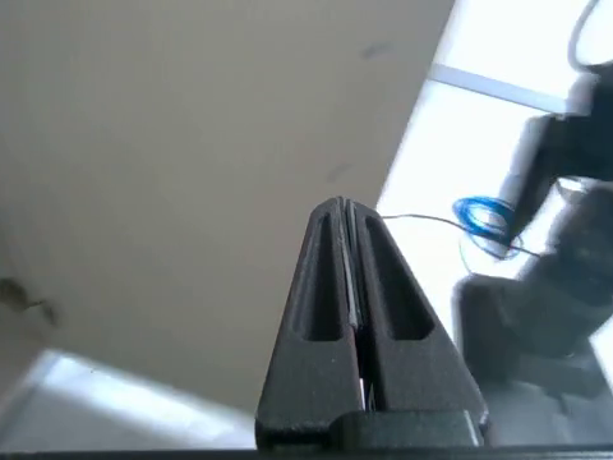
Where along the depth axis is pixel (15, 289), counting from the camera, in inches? 23.0 in.
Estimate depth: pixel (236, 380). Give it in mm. 695 mm.
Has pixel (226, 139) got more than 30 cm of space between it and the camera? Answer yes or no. Yes.
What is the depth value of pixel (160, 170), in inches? 17.0 in.
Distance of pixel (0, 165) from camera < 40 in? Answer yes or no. Yes.
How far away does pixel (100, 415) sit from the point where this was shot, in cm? 70.4 cm.
